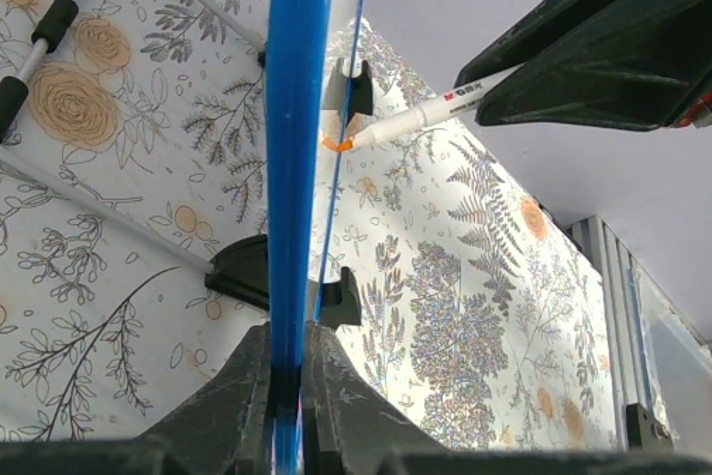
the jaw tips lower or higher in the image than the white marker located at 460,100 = lower
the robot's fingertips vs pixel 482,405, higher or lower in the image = higher
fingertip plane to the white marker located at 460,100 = 11.0 cm
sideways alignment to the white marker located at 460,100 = right by 6.0 cm
